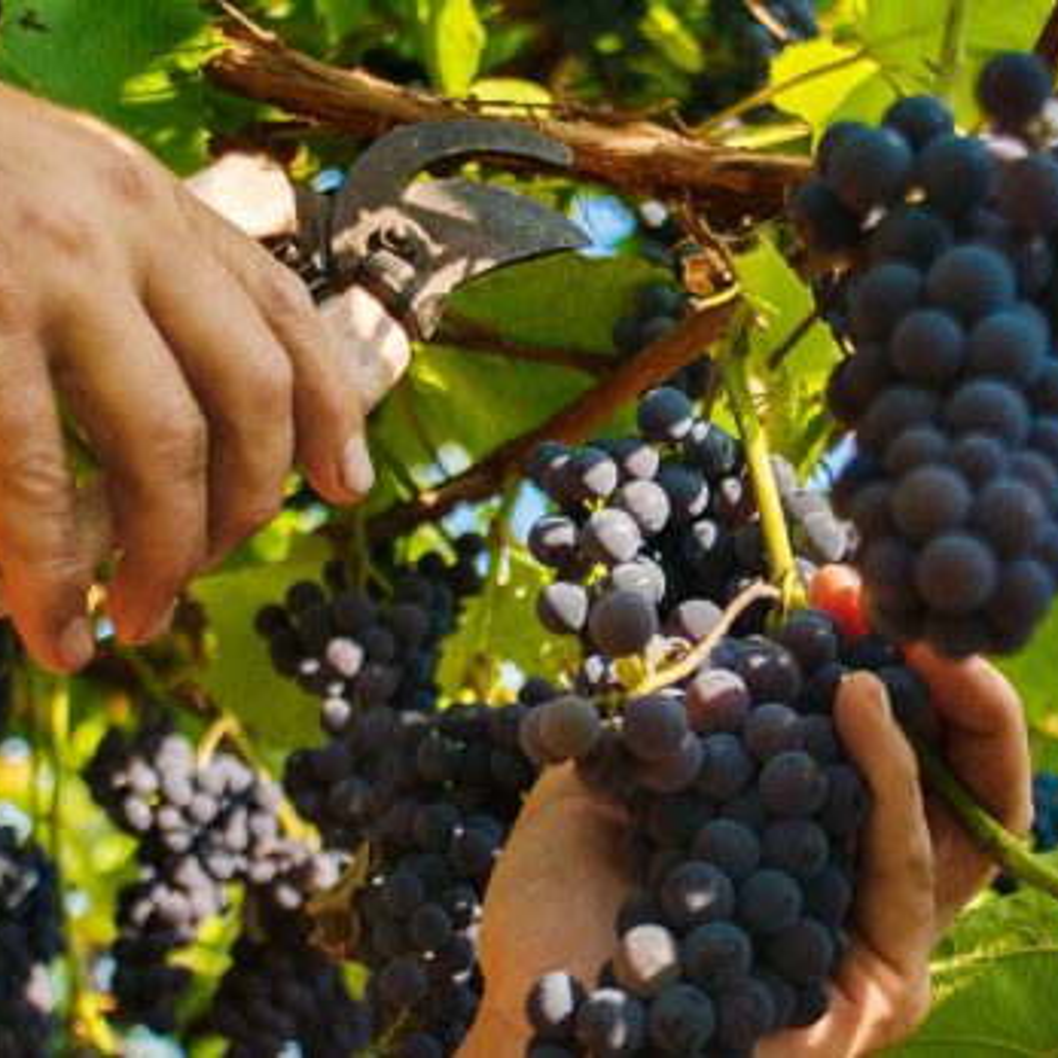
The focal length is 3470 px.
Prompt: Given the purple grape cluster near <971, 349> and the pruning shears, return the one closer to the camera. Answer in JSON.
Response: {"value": "purple grape cluster"}

